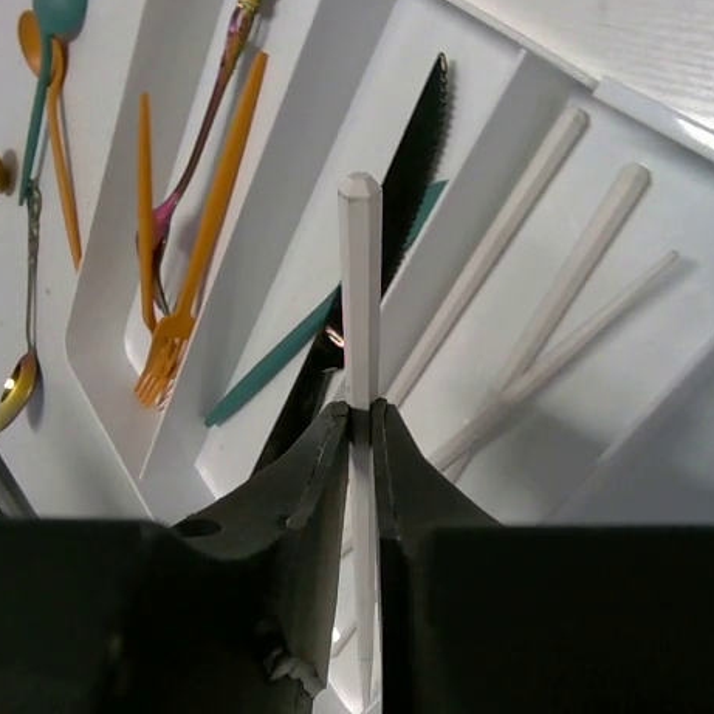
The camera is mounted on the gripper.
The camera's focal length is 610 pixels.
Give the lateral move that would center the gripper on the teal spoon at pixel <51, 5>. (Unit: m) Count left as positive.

+0.203

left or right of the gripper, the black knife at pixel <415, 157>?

right

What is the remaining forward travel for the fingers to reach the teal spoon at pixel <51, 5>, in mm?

315

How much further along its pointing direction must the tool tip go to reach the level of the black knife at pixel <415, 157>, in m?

0.099

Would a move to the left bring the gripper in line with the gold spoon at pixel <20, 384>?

Yes

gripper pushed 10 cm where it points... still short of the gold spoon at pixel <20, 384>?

Yes

